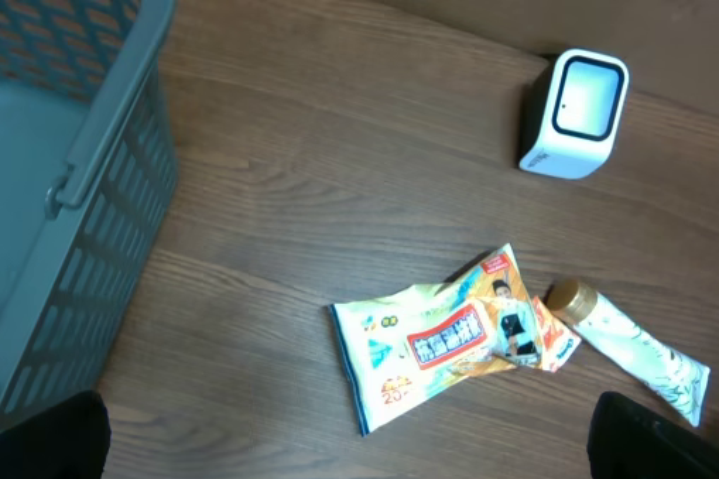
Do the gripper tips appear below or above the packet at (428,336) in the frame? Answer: below
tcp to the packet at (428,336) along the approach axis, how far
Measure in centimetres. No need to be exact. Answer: 32 centimetres
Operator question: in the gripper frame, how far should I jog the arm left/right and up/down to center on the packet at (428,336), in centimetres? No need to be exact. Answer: right: 9 centimetres / down: 21 centimetres
